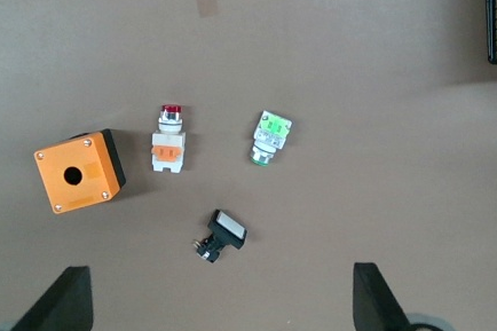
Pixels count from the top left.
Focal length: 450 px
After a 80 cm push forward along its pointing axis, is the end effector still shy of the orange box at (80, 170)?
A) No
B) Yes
A

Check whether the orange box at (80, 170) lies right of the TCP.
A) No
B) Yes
A

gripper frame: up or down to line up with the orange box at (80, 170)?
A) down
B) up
A

